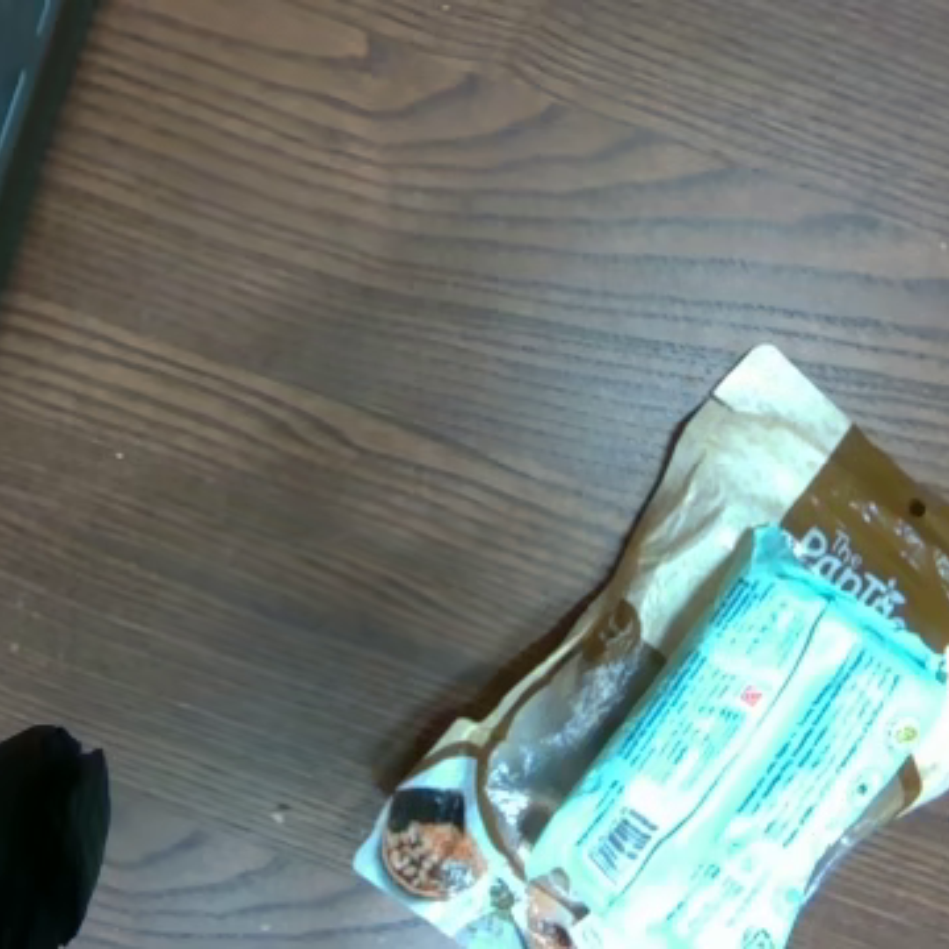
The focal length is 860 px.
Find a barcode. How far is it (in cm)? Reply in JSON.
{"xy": [623, 844], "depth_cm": 25.5}
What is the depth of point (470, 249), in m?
0.294
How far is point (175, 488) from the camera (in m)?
0.298
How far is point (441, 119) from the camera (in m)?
0.291
